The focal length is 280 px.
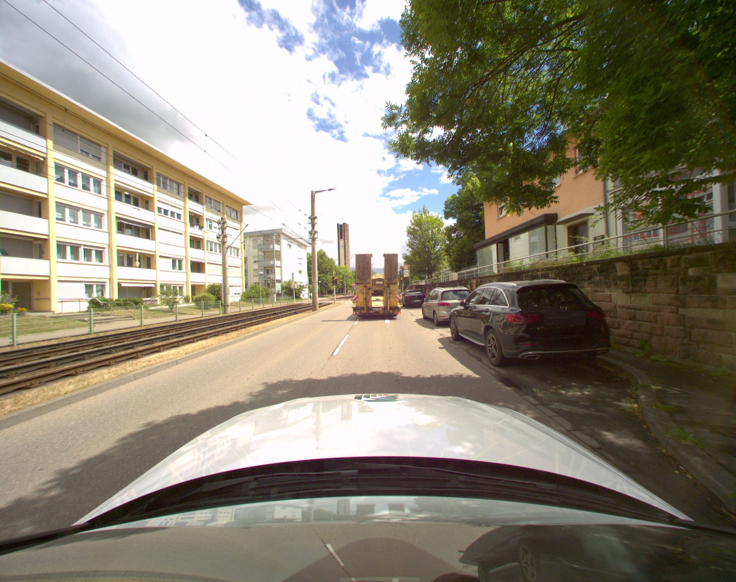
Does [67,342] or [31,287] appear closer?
[67,342]

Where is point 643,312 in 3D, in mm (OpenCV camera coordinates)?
(5001, 426, 5101)

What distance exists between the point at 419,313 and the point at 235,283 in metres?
29.6

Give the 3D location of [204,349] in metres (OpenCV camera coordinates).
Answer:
(-4.24, 1.48, 6.94)

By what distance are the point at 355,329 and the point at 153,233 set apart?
82.7 feet

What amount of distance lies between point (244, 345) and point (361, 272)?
7.65 meters

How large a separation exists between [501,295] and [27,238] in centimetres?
2765

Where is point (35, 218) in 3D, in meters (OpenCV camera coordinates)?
(-21.16, -4.35, 17.26)

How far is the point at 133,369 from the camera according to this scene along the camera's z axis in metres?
5.82

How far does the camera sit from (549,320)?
471 centimetres

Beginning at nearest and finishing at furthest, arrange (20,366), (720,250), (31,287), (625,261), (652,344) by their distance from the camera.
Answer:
(720,250) → (652,344) → (625,261) → (20,366) → (31,287)

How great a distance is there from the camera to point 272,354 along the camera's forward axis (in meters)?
6.76

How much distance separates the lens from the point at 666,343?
4.74 metres

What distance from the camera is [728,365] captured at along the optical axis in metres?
3.88

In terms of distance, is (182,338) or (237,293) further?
(237,293)

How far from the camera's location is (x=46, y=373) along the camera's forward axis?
18.3 feet

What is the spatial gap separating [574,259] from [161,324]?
64.6 ft

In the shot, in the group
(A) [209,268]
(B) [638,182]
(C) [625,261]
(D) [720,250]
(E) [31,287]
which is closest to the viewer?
(B) [638,182]

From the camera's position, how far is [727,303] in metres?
3.87

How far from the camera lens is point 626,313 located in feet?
17.8

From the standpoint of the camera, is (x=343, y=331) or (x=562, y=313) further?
(x=343, y=331)

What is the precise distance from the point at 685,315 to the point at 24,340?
1846 cm

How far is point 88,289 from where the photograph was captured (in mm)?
20621
